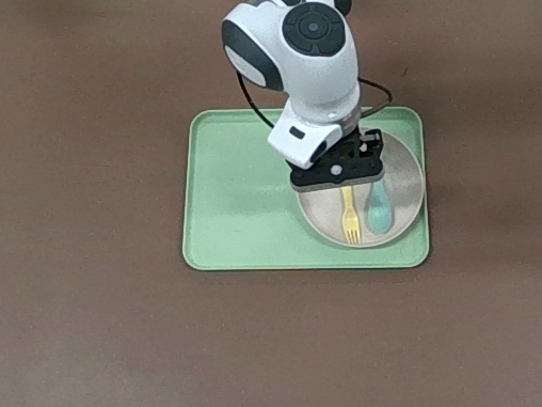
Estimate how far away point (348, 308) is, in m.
1.064
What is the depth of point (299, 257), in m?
1.090
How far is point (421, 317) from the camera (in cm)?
105.7
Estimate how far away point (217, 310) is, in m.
1.067
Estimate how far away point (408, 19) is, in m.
1.243
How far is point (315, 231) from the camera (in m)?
1.090
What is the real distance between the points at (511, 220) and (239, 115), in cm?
47.4
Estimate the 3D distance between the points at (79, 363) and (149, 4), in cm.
62.2
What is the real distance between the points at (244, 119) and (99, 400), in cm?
48.6
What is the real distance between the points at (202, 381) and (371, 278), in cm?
29.6
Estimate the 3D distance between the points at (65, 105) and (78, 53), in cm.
10.0
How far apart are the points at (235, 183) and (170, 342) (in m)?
0.265
